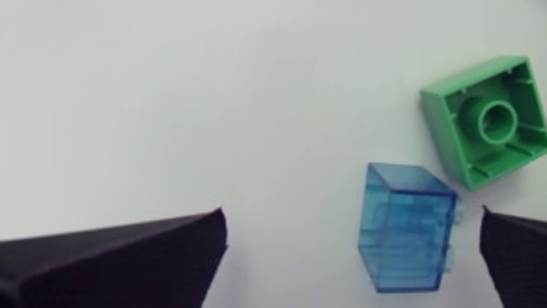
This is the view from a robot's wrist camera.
Query: How much distance lies between the green brick located at 491,118 and the translucent blue brick located at 409,226, point to point? Tell me briefly.
Result: About 4.3 cm apart.
Query: What's the range from the camera to the green brick located at 491,118? Tell me briefly.
Result: It's about 11.5 cm away.
Query: What distance is the translucent blue brick located at 409,226 from the camera at? Tell me briefly.
Result: I'd estimate 10.7 cm.
Query: Between the point at 90,98 and the point at 196,159, what's the distance? Tell me briefly.
Result: Roughly 4.3 cm.
